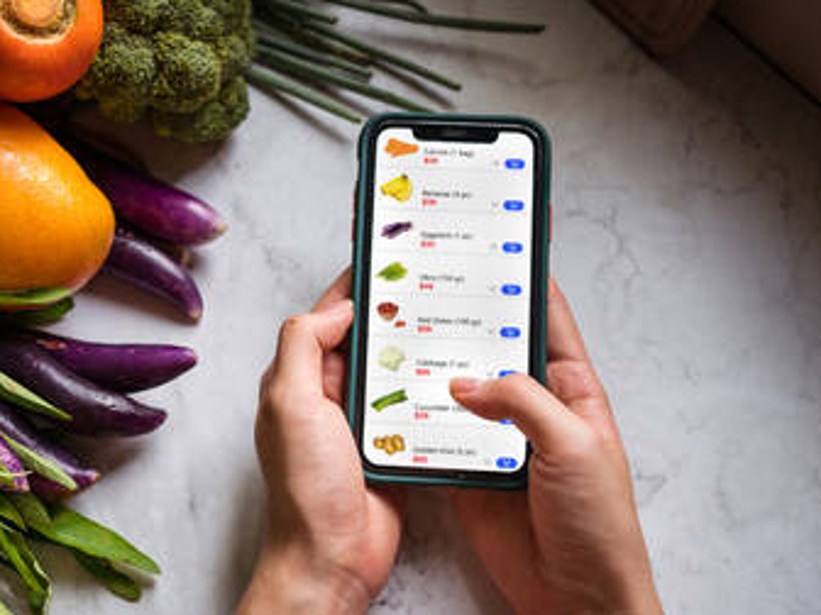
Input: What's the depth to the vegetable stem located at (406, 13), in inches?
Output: 24.1
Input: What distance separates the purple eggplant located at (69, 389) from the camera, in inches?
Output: 21.7
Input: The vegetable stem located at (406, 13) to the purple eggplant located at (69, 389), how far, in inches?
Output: 9.2
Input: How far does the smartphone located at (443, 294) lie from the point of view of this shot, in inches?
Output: 21.7
